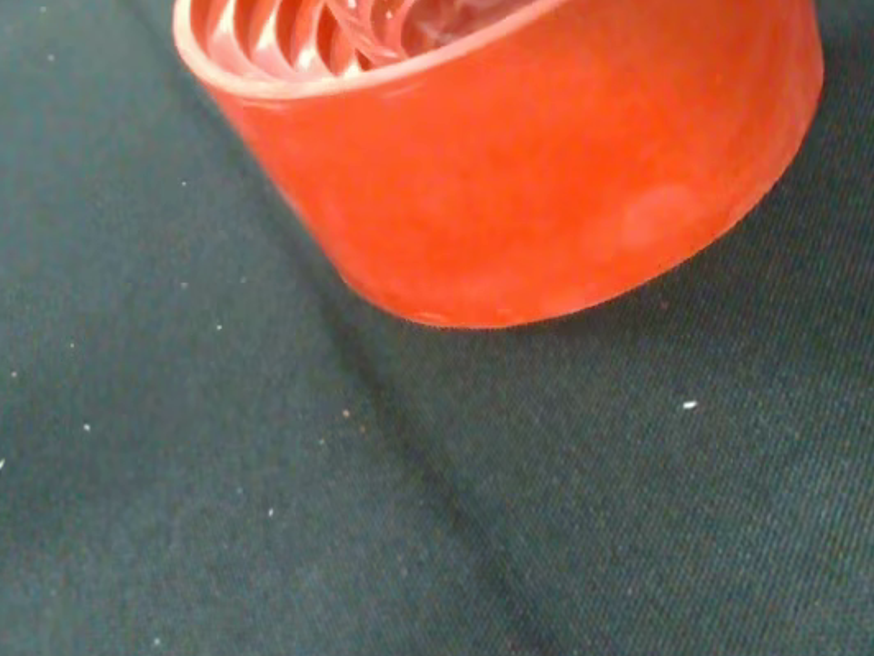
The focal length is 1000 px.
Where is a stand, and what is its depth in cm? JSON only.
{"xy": [534, 148], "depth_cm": 13.1}
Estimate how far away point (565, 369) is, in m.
0.15
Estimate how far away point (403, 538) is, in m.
0.14
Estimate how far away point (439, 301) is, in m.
0.16
